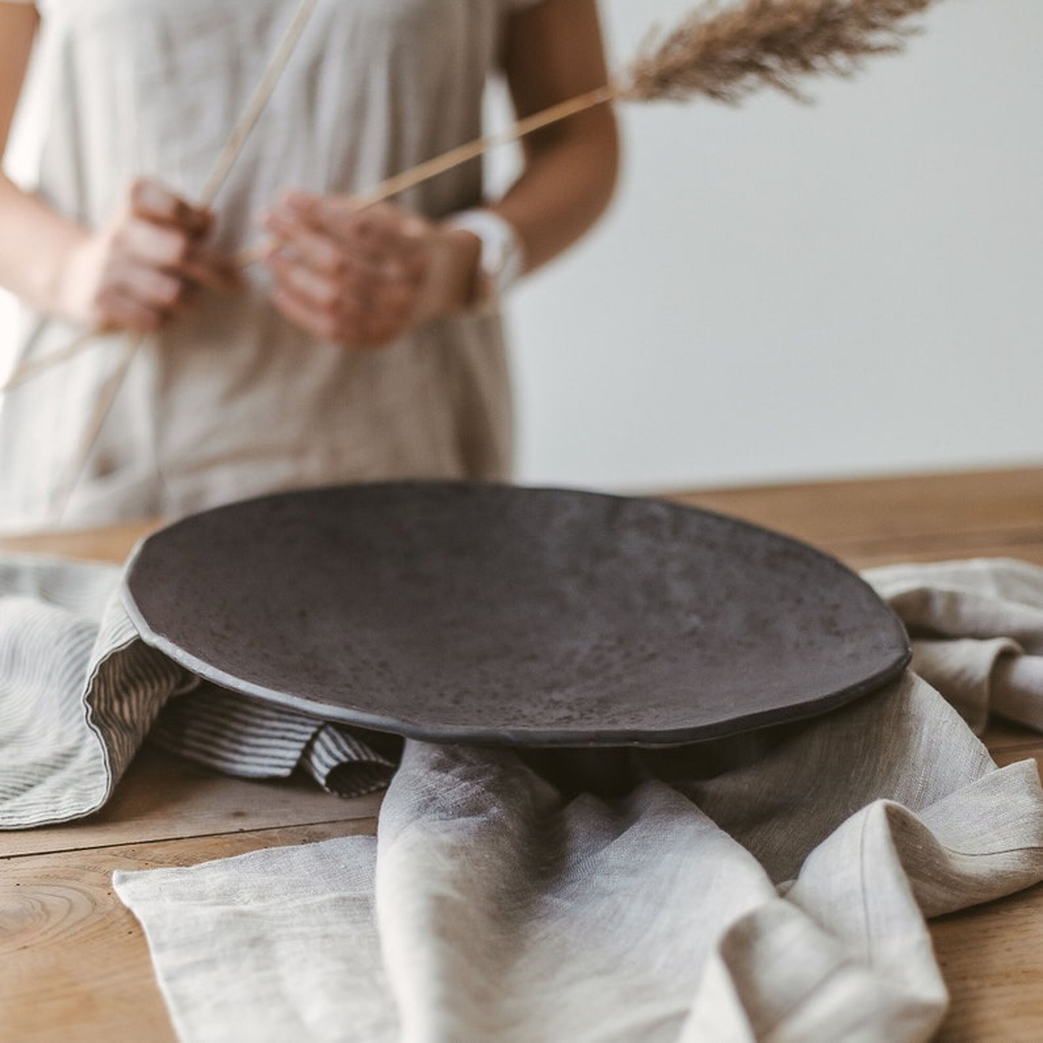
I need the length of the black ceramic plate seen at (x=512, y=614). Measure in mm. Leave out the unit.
330

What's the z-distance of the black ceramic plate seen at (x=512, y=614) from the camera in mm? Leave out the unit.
829

